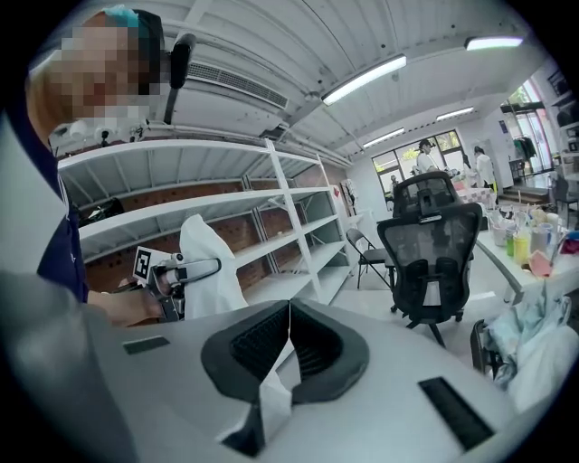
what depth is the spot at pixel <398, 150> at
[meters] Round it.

3.56 meters

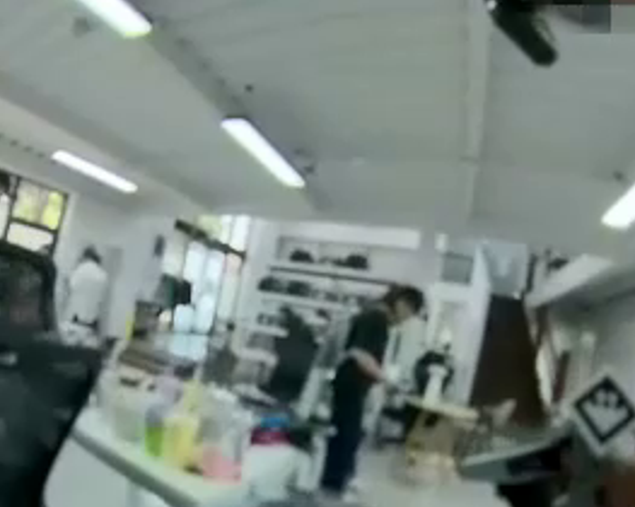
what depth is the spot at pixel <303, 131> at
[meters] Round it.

3.38 meters

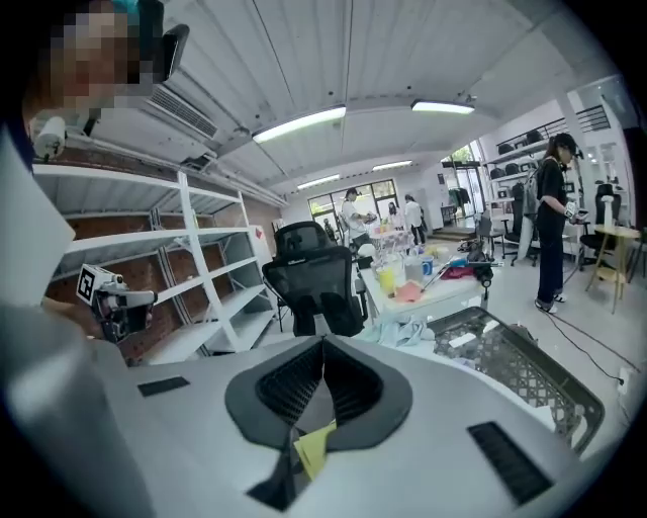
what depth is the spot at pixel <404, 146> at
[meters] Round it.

3.15 meters

